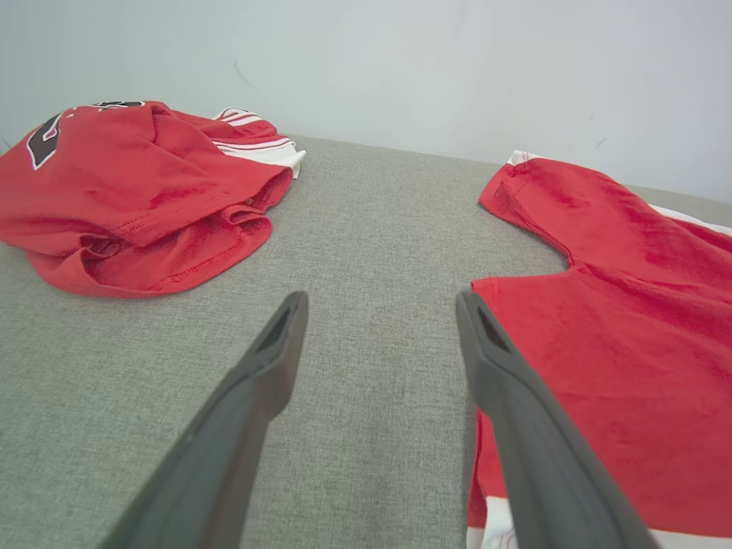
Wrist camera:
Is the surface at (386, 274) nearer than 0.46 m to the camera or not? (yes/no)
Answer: yes
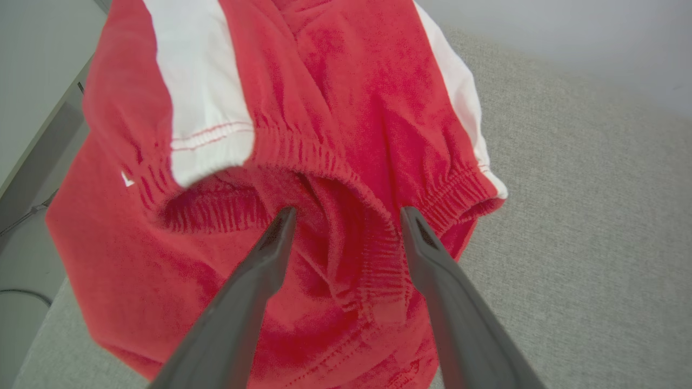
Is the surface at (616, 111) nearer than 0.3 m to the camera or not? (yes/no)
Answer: yes
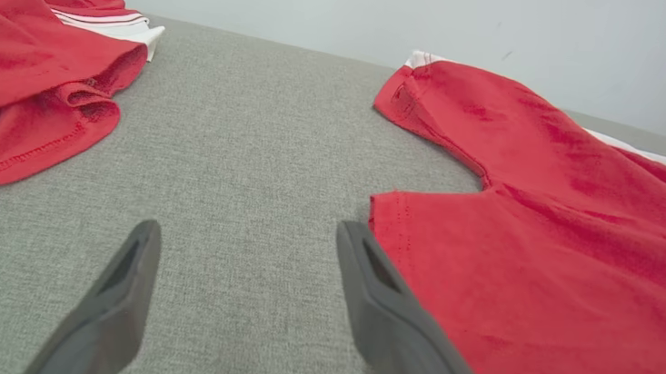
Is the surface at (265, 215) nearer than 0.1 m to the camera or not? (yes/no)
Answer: no
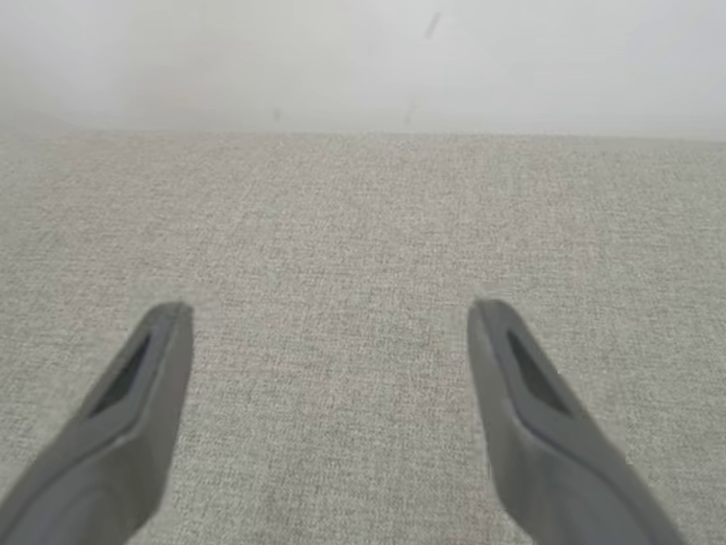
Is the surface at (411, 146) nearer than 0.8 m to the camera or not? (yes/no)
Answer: yes
